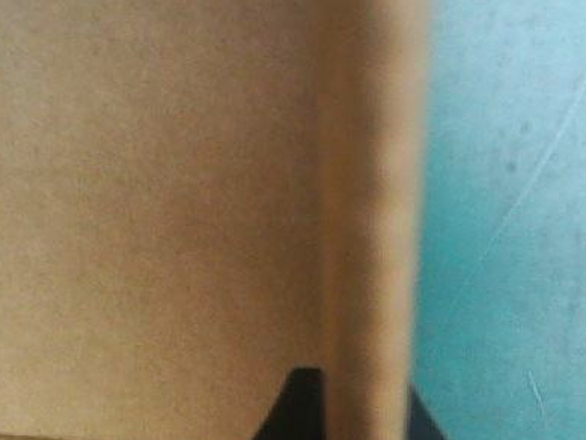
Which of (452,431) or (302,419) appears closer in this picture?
(302,419)

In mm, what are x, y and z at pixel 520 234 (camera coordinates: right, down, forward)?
(54, 3, 174)

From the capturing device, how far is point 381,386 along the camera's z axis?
0.110 meters

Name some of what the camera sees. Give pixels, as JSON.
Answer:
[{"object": "wall", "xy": [365, 202]}]

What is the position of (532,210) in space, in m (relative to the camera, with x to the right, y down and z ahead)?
(0.057, -0.002, 0.173)

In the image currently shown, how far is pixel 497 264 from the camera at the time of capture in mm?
176

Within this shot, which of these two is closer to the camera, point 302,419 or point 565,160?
point 302,419

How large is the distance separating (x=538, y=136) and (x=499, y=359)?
0.055 metres

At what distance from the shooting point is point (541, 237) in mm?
174

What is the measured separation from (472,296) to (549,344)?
22 millimetres

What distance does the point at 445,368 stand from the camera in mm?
182

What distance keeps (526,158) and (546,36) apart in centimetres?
2.8

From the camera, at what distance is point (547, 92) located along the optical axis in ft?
0.552

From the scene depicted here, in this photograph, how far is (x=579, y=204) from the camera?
172 millimetres

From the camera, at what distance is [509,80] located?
0.554 feet

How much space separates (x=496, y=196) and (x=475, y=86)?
2.6cm

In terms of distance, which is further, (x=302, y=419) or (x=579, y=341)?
(x=579, y=341)

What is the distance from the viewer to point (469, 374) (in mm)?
181
